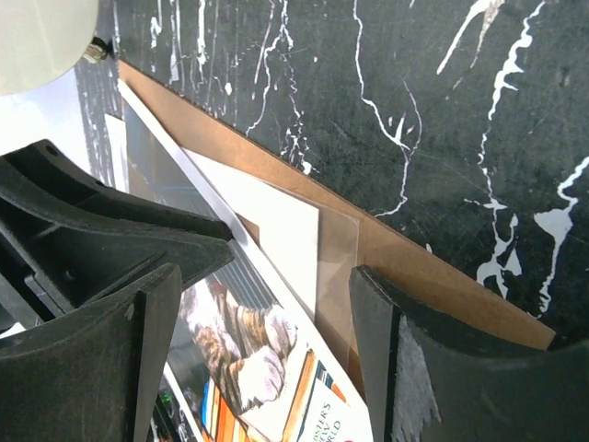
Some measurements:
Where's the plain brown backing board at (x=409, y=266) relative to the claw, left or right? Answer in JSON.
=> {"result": "right"}
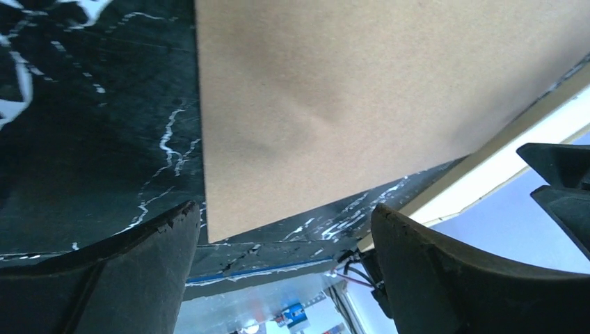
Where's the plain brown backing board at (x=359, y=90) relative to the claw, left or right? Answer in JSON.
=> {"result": "right"}
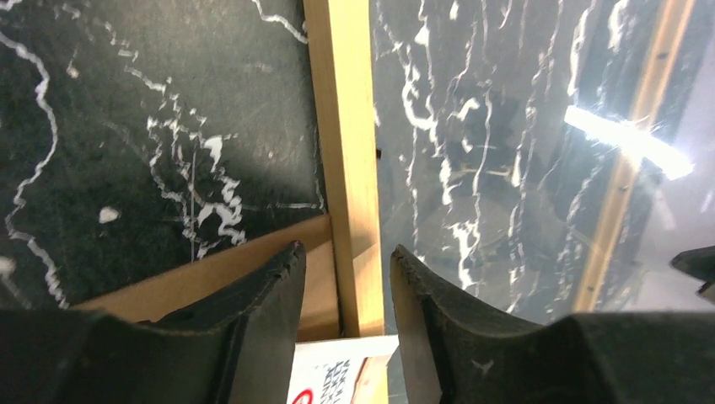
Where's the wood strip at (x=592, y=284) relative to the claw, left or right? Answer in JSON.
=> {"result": "right"}
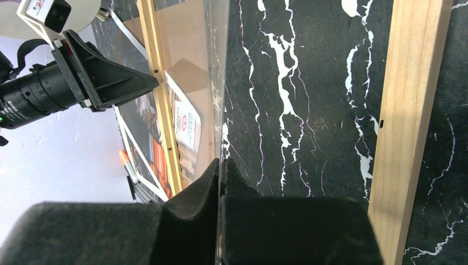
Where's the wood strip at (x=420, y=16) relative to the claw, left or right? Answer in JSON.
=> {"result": "right"}
